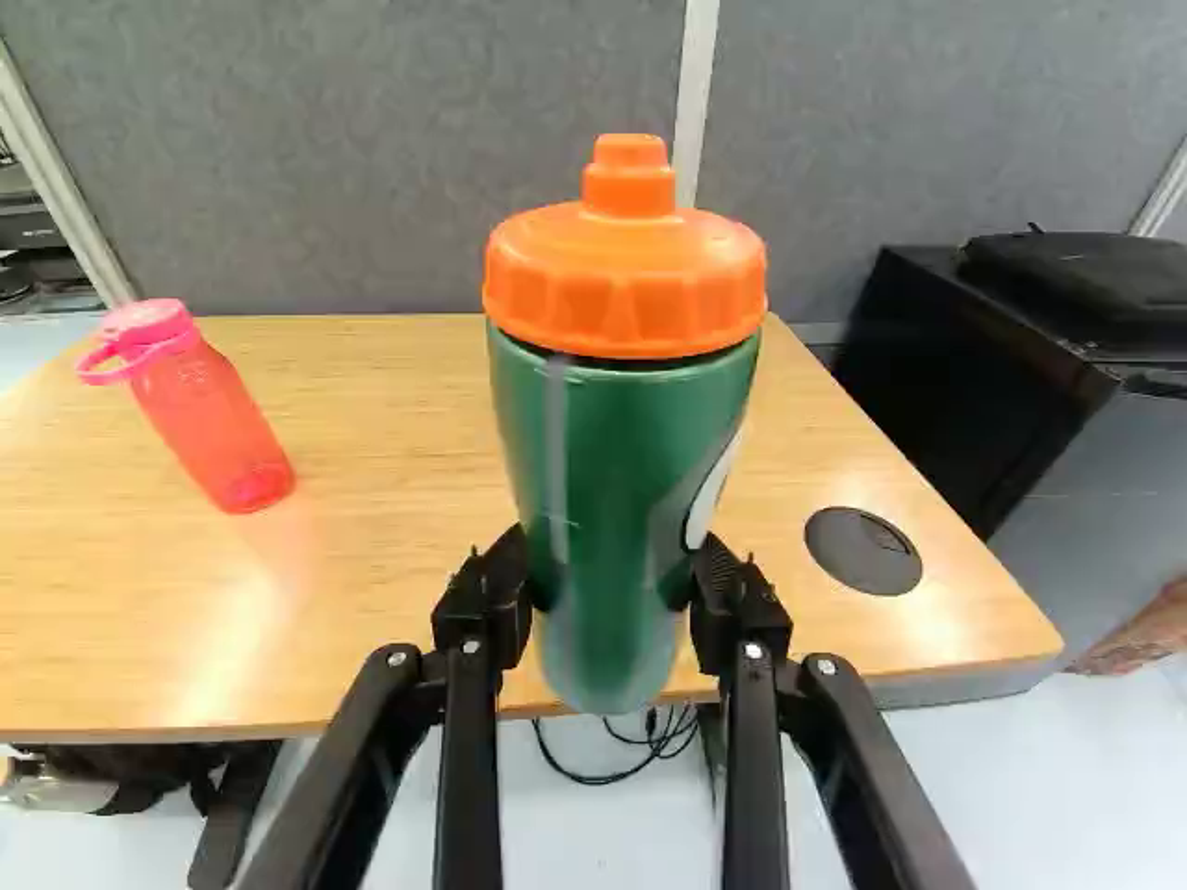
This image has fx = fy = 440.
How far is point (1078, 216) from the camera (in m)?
0.713
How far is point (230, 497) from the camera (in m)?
0.360
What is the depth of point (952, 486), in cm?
59.7
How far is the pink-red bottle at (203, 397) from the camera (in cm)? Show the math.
Physical size ~ 6.7 cm
Opposite edges: (165, 438), (231, 368)
Apparent size = sqrt((231 - 165)**2 + (438 - 368)**2) = 96 px
Depth = focal length * physical size / apparent size = 440 * 6.7 / 96 = 30.7 cm
